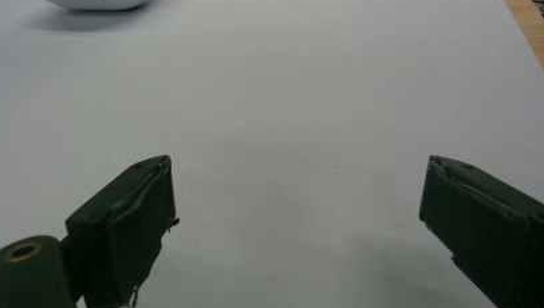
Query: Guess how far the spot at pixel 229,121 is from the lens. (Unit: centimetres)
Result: 17.5 cm
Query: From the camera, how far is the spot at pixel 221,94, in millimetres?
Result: 192 mm
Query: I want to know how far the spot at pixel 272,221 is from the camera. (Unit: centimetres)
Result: 13.0 cm
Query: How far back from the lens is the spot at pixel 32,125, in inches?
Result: 7.4 in
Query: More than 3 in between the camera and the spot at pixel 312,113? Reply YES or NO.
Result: YES
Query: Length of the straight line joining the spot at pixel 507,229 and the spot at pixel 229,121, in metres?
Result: 0.140 m
